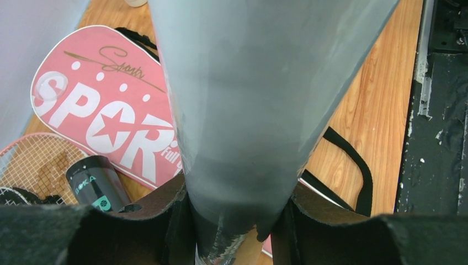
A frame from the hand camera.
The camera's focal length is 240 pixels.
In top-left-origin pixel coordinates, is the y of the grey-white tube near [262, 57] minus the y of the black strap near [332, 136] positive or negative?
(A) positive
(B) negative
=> (B) negative
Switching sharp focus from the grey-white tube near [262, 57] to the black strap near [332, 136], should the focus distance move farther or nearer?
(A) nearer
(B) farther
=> (B) farther
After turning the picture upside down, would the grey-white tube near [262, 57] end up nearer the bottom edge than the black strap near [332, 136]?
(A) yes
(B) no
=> (A) yes
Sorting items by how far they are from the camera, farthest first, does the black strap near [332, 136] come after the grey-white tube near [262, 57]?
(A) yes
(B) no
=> (B) no
